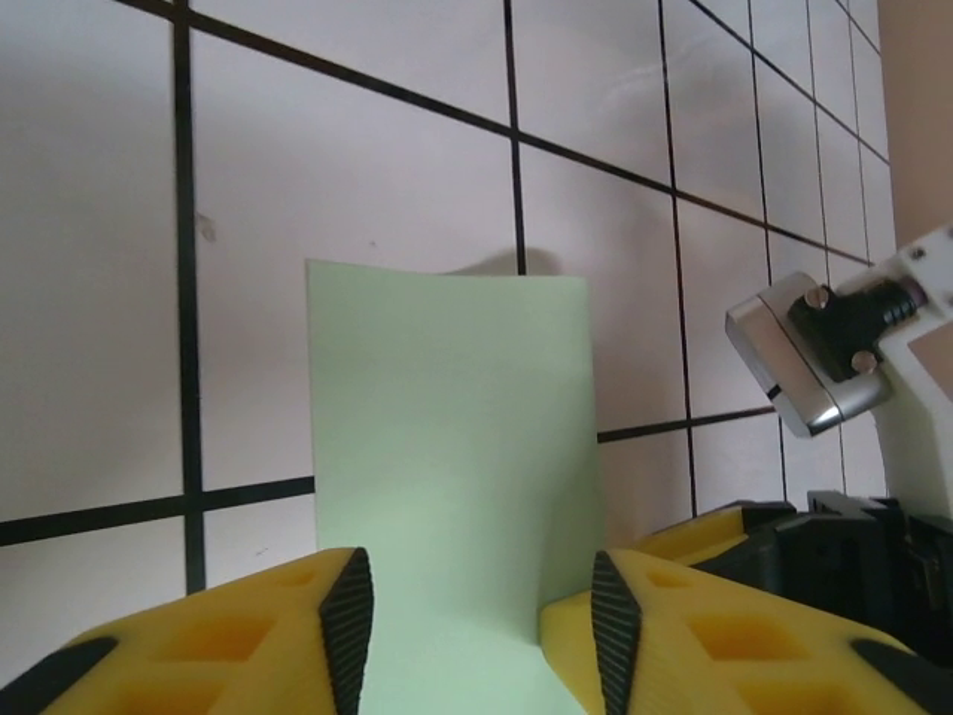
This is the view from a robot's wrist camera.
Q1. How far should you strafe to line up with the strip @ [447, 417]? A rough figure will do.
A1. 1 cm to the left

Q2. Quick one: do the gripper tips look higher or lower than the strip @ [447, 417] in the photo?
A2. lower

